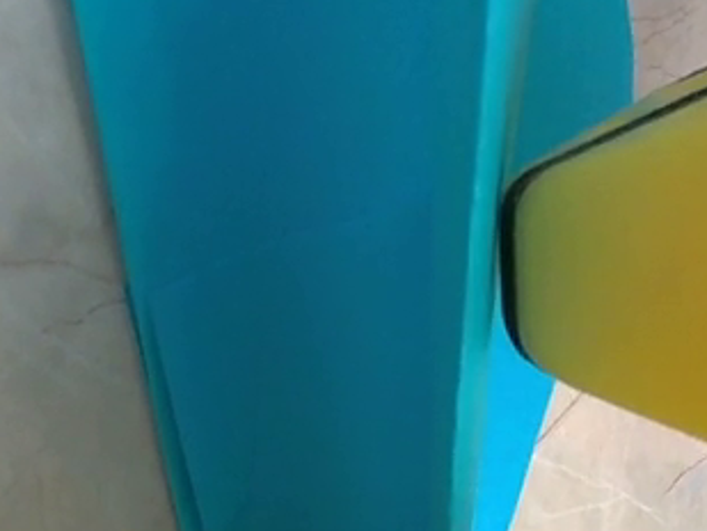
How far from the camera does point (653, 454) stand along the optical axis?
0.157m

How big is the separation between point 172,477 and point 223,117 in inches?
1.36

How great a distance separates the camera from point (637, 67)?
0.496 feet

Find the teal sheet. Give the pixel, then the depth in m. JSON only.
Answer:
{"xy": [319, 218], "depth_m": 0.093}

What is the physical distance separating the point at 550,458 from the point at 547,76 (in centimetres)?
5.7

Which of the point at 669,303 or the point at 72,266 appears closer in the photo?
the point at 669,303

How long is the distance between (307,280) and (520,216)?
1.35 inches

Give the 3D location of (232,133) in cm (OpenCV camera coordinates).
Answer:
(-1.1, -1.2, 8.7)

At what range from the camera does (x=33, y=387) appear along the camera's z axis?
77mm

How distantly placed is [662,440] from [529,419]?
47 millimetres

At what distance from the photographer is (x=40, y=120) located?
0.078 metres

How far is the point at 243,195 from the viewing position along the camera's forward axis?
8.9 cm

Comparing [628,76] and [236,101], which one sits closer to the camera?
[236,101]

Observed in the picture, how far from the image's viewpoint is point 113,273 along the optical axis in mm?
83

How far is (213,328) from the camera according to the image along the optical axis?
0.088m

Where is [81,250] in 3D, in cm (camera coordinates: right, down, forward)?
(-2.4, -0.1, 8.1)

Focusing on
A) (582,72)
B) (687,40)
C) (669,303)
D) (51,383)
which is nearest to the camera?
(669,303)

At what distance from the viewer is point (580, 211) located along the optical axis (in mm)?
61
